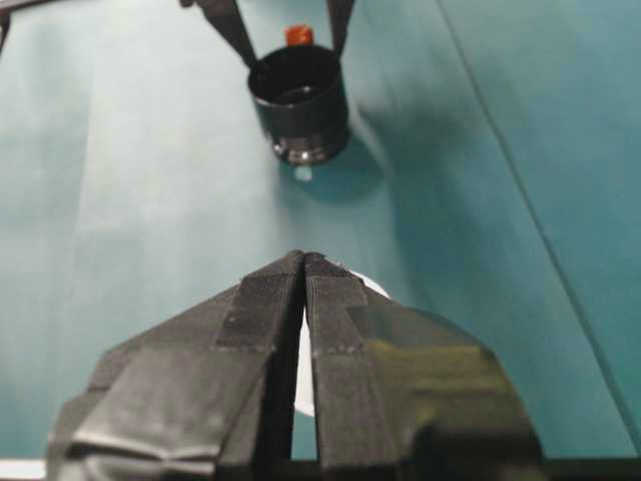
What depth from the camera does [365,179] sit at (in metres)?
0.473

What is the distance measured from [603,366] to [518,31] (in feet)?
1.066

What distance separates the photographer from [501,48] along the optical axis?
538 millimetres

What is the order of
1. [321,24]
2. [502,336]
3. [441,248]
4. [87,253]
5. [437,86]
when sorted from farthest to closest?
1. [321,24]
2. [437,86]
3. [87,253]
4. [441,248]
5. [502,336]

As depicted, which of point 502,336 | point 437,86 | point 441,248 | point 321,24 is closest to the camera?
point 502,336

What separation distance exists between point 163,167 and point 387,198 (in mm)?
190

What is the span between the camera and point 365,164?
1.580 feet

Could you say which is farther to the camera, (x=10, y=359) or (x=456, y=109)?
(x=456, y=109)

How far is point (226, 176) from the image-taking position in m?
0.497

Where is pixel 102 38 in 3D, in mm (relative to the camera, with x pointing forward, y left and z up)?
(646, 240, 241)

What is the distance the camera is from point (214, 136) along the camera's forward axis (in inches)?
20.79

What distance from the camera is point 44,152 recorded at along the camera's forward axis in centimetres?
55.1

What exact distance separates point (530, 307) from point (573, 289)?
1.23 inches

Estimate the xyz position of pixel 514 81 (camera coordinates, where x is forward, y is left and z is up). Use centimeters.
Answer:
(51.2, -14.9, 15.5)

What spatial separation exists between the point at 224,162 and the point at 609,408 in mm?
333

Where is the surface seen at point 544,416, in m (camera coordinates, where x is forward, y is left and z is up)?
(0.348, -0.118, -0.082)

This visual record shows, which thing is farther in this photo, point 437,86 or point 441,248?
point 437,86

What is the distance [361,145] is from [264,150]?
0.257ft

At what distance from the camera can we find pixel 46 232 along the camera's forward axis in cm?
49.3

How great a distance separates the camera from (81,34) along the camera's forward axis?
25.83 inches

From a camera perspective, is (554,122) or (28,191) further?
(28,191)

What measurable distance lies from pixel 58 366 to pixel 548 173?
0.366 m

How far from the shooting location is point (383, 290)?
41.0cm
